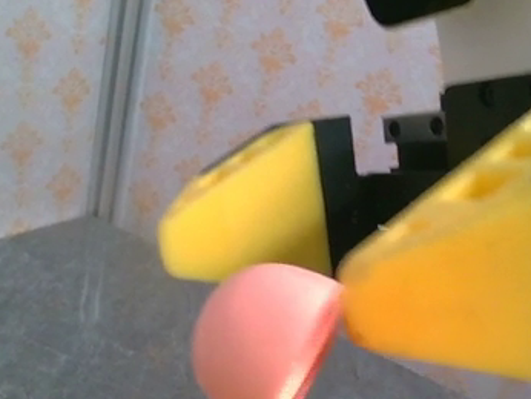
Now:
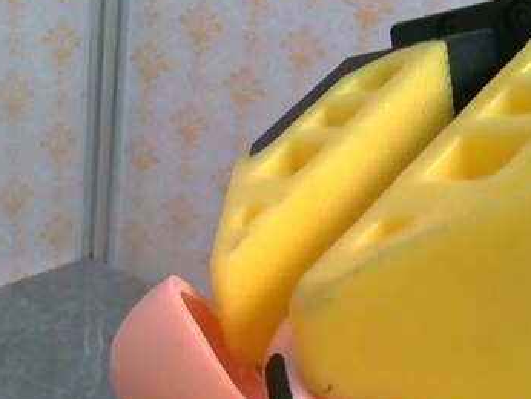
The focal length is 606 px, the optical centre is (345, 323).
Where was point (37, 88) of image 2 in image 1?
[54, 30]
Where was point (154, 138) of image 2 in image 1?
[172, 96]
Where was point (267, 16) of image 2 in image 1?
out of view
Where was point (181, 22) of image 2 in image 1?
out of view
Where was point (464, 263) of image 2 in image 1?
moved
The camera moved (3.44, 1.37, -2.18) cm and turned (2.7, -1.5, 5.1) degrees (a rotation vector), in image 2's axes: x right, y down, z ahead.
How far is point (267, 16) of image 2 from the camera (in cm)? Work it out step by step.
Same point in image 1: out of view, so can't triangulate
Depth by eye: about 72.2 cm
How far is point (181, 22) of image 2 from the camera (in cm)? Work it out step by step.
Same point in image 1: out of view, so can't triangulate
Depth by eye: about 76.1 cm
